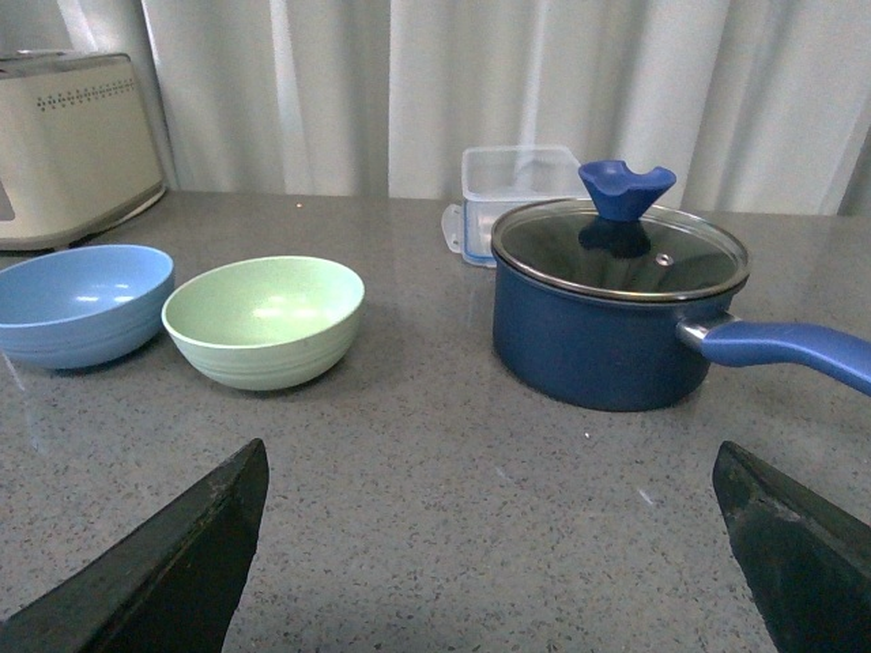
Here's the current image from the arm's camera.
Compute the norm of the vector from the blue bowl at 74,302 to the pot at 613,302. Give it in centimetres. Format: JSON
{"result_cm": 41.8}
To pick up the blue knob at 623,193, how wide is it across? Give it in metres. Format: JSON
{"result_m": 0.045}
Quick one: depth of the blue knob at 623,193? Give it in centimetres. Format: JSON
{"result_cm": 33.3}
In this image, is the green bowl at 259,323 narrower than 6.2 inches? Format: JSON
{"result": true}
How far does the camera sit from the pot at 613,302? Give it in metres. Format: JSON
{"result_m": 0.301}
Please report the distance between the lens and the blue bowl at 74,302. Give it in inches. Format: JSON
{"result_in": 17.3}
